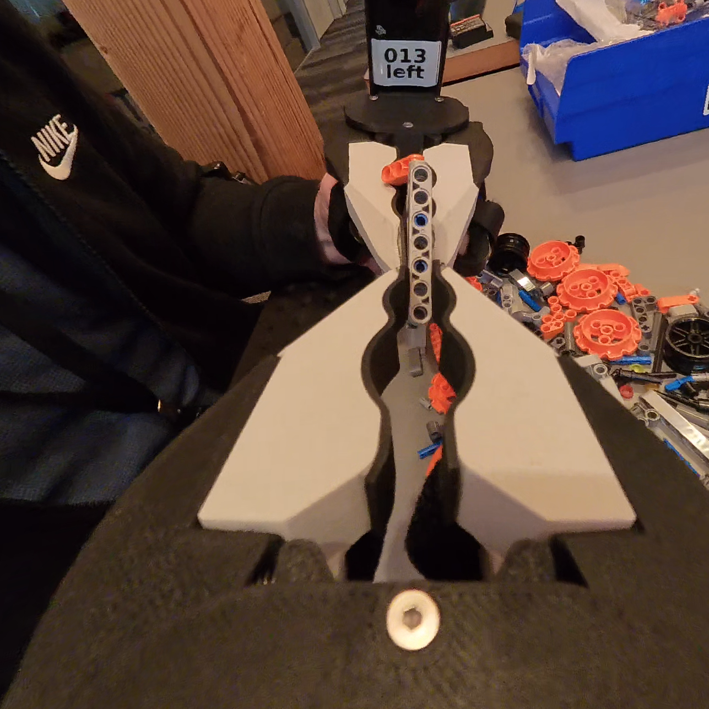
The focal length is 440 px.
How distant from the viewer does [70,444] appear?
284 millimetres

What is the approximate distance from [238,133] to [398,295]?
64.2 cm

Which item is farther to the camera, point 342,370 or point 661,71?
point 661,71

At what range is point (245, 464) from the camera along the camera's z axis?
7.6 centimetres

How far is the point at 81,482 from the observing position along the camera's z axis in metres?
0.285

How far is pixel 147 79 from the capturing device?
2.034 feet

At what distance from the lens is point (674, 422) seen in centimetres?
22.0

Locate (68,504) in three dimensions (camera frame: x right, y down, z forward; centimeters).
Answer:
(-15.2, 7.9, 27.7)

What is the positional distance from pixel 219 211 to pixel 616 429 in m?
0.408

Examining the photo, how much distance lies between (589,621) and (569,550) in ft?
0.037

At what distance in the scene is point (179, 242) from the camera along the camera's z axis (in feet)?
1.404

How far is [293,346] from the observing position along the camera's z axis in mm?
100

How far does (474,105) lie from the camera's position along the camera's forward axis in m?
0.547

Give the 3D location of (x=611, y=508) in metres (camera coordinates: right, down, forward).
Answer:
(0.038, 0.023, 0.063)

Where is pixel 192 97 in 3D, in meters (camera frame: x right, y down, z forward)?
(-0.221, -0.361, 0.627)

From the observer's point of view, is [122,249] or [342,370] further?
[122,249]

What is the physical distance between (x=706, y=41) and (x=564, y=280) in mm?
230

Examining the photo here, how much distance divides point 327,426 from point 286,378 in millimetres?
16

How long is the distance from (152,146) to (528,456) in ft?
1.417

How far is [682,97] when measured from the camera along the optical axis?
33.2 cm
